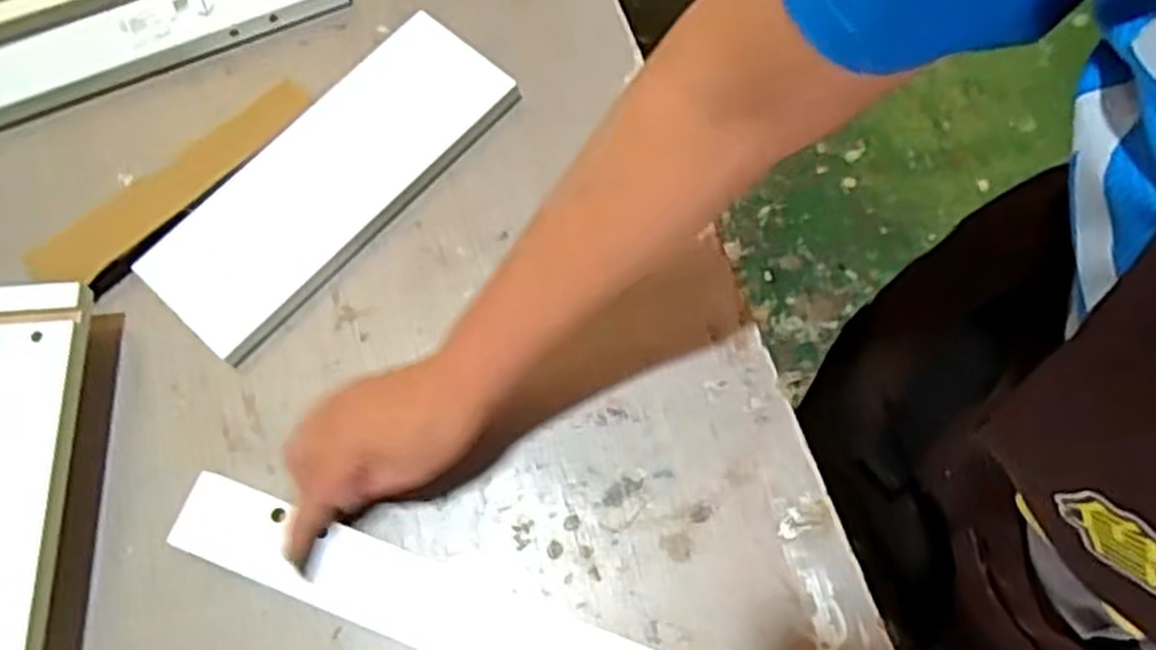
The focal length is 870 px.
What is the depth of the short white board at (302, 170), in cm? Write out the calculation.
Edges: (179, 320), (471, 45)
Physical size ≈ 28.7 cm
Size in the image = √((471 - 179)² + (320 - 45)²) = 401 px
Distance from the camera = focal length · physical size / size in the image = 870 · 28.7 / 401 = 62.3 cm
